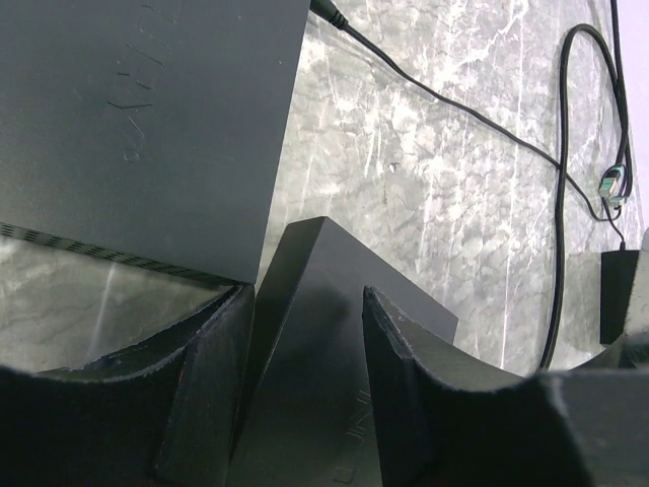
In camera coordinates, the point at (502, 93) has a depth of 32 centimetres.
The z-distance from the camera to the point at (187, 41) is 12 centimetres.
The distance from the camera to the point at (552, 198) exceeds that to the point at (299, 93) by 19 centimetres.
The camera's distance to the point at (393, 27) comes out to 23 centimetres.
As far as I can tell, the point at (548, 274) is 34 centimetres from the camera.
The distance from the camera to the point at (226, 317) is 11 centimetres.
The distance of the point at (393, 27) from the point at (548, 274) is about 24 centimetres.
